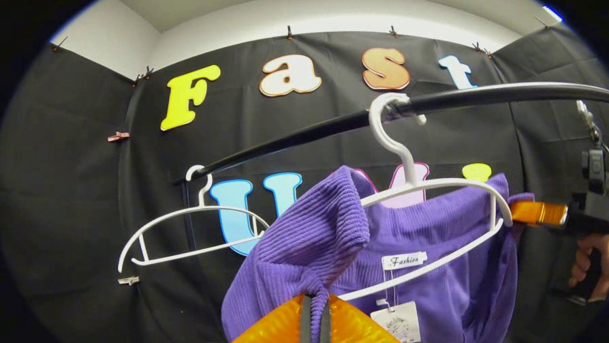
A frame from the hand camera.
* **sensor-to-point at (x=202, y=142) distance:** 0.751 metres
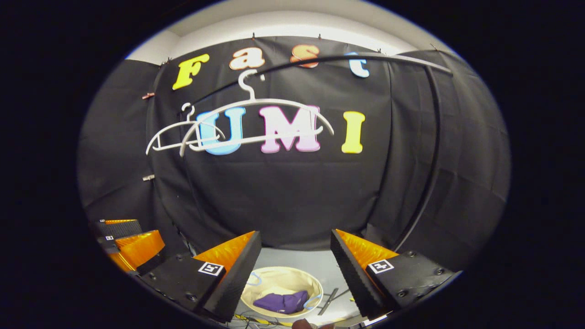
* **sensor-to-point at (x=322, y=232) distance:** 1.076 metres
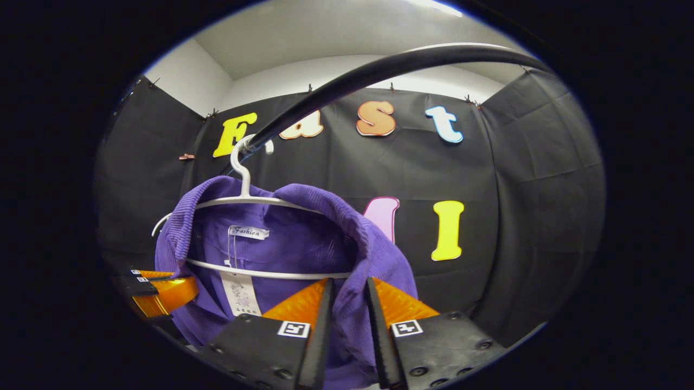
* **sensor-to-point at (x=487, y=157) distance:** 0.727 metres
